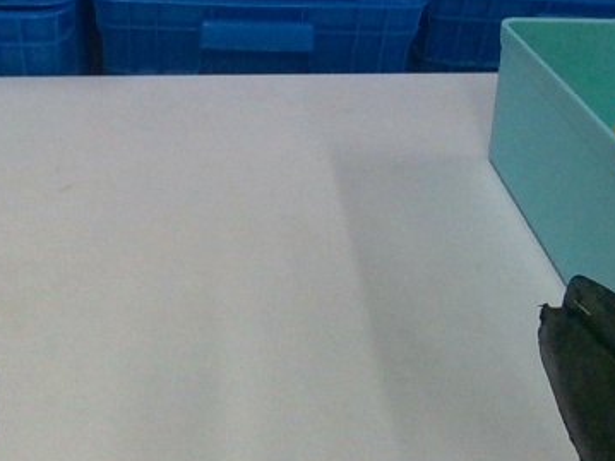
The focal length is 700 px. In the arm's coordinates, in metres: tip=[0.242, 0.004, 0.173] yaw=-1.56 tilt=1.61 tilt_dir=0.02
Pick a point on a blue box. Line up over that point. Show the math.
Blue box: pixel (576, 173)
Spot straight below the gripper: below the image
Gap right in the image: about 0.182 m
Gap up in the image: about 0.239 m
Image right, in the arm's axes = (cos(yaw), sin(yaw)) = (cos(-1.56), sin(-1.56)) = (0.011, -1.000)
Image up, in the arm's axes = (-sin(yaw), cos(yaw)) = (1.000, 0.011)
Move = gap right * image right + gap up * image up = 0.182 * (0.011, -1.000) + 0.239 * (1.000, 0.011) = (0.241, -0.179) m
New position = tip + move = (0.242, 0.004) + (0.241, -0.179) = (0.483, -0.175) m
Distance to move = sqrt(0.241^2 + (-0.179)^2) = 0.300 m
Lined up already (within 0.02 m)? 0.300 >= 0.02, so no
